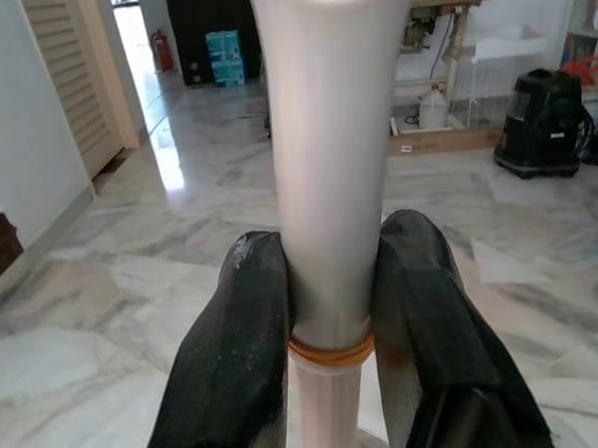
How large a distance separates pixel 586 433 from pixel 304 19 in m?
1.032

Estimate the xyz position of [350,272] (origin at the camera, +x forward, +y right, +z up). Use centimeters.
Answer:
(8.4, 1.0, -0.9)

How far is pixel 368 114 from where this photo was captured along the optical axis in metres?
0.070

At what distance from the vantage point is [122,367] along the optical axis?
3.439ft

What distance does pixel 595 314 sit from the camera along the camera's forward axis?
105.7 centimetres

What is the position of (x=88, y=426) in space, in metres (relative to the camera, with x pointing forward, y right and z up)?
(0.915, -0.450, -0.433)

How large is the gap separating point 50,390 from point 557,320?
4.008 ft

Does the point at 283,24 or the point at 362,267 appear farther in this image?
the point at 362,267

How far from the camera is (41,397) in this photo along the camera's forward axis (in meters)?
0.989

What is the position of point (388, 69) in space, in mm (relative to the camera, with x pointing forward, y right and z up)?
(69, 14, 25)

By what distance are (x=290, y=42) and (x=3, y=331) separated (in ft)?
4.741

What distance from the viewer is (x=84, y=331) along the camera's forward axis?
1.170 m

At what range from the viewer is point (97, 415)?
3.071 ft

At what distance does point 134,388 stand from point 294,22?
3.544ft

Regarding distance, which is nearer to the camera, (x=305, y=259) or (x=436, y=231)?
(x=305, y=259)

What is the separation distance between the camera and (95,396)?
3.207 ft

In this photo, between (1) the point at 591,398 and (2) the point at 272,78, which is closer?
(2) the point at 272,78

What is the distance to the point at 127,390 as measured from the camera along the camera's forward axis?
98.7 cm

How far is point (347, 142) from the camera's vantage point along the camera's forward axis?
7.1 cm

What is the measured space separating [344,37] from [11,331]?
1435mm

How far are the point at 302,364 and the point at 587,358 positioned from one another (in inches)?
43.06

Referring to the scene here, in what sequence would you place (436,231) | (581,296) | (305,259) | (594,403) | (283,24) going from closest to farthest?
(283,24) < (305,259) < (436,231) < (594,403) < (581,296)

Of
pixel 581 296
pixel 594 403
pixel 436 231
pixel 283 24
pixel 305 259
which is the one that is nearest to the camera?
pixel 283 24
